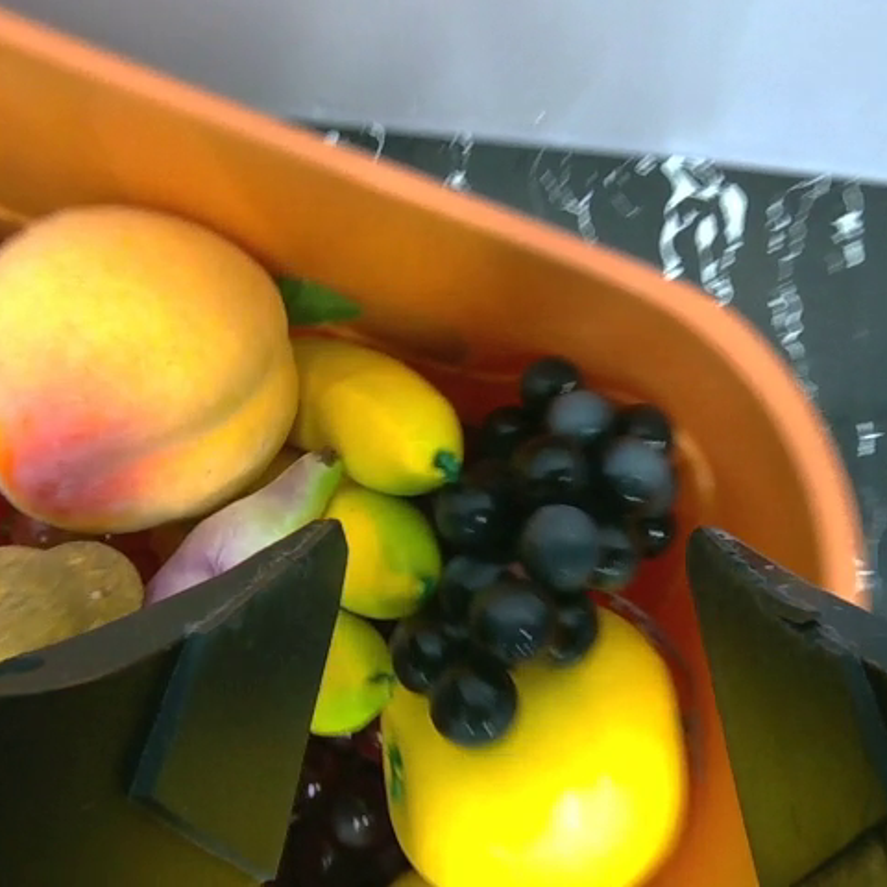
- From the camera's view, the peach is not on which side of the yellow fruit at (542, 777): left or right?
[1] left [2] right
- [2]
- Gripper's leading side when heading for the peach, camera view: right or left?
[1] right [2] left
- [2]
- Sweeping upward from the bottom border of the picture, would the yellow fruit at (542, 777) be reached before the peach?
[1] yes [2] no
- [1]
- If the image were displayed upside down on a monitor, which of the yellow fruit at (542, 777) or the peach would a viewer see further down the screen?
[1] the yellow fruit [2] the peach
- [2]
